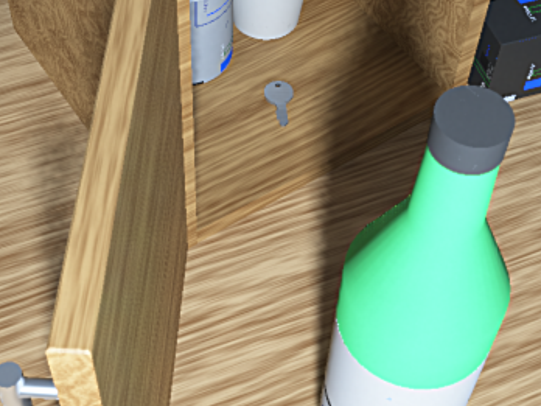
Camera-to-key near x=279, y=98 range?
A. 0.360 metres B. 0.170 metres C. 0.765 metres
C
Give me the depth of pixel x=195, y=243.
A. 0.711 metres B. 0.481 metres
A
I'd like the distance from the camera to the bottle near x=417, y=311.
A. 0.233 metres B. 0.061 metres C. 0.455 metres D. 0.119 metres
C
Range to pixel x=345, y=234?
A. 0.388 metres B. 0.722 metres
B
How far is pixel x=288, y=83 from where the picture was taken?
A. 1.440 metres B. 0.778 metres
B
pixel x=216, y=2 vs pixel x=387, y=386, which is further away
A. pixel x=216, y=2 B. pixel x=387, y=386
A
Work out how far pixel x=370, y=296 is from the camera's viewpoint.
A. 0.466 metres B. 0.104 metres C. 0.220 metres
A
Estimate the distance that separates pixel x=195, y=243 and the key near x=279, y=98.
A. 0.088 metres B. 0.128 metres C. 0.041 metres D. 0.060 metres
B
